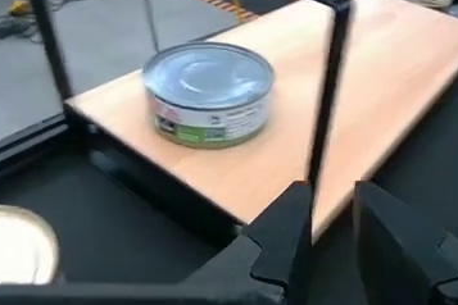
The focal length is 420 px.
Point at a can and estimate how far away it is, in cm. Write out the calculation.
Pixel: (207, 78)
Edge pixels: (148, 95), (270, 95)
Apparent size = 270 - 148 = 122 px
Real size ≈ 7.7 cm
Distance from the camera = focal length * real size / apparent size = 420 * 7.7 / 122 = 26.5 cm
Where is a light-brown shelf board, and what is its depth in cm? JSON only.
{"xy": [412, 45], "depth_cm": 42.6}
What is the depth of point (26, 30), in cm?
207.2
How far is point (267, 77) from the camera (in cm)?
28.5
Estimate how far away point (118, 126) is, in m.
0.27
